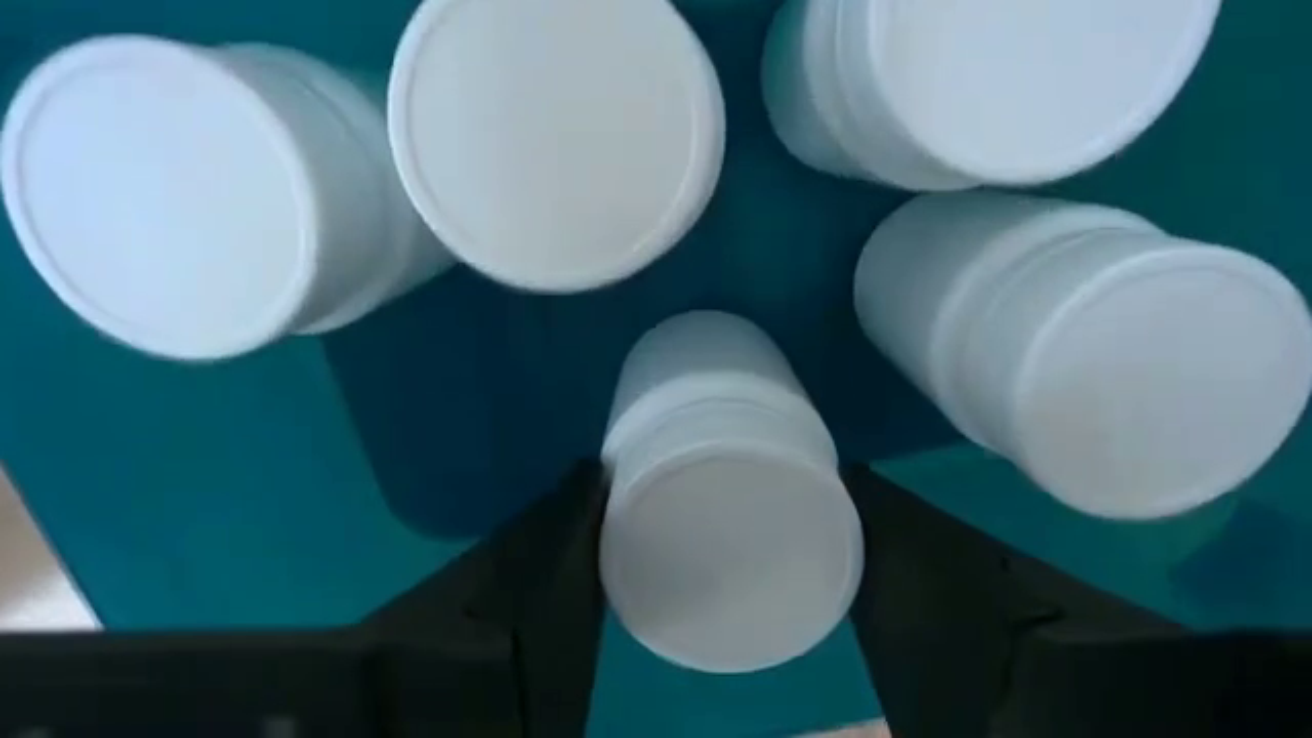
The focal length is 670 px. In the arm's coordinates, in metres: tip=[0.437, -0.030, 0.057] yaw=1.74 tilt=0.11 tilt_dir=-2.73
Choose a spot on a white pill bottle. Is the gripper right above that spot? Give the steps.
White pill bottle: pixel (716, 511)
Spot straight below the gripper: (722, 491)
Error right in the image ≈ -0.003 m
Error up in the image ≈ 0.008 m (measured parallel to the ground, though from here the point appears below the landing spot)
Image right, in the arm's axes = (cos(yaw), sin(yaw)) = (cos(1.74), sin(1.74)) = (-0.168, 0.986)
Image up, in the arm's axes = (-sin(yaw), cos(yaw)) = (-0.986, -0.168)
Move = error right × image right + error up × image up = -0.003 × (-0.168, 0.986) + 0.008 × (-0.986, -0.168) = (-0.007, -0.004) m
Goal = tip + move = (0.437, -0.030) + (-0.007, -0.004) = (0.430, -0.034) m
Length of the move = √((-0.007)² + (-0.004)²) = 0.008 m
Lined up (within 0.02 m)? 0.008 < 0.02, so yes
